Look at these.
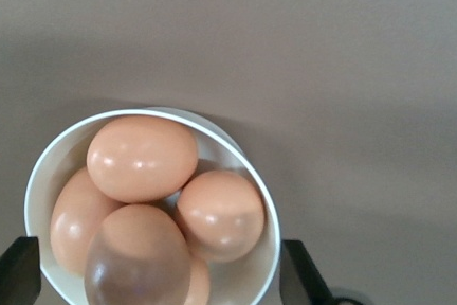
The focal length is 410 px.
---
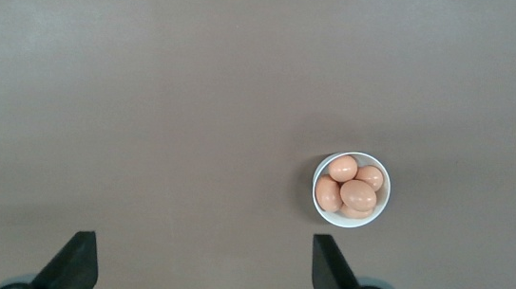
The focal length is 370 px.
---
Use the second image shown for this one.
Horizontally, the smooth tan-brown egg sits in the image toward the right.
